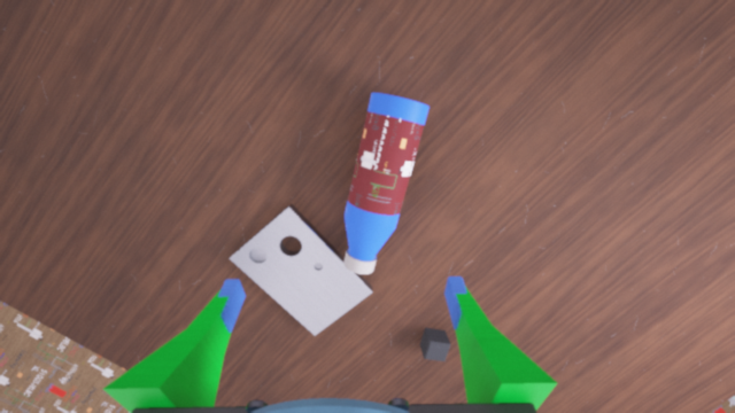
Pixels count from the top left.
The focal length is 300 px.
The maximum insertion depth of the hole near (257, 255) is 0.5 cm.
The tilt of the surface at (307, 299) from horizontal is 0 degrees.
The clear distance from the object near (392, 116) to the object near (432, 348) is 10.8 cm.
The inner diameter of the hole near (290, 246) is 2.2 cm.
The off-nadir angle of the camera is 17 degrees.
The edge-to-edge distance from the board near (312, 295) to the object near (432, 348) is 8.2 cm.
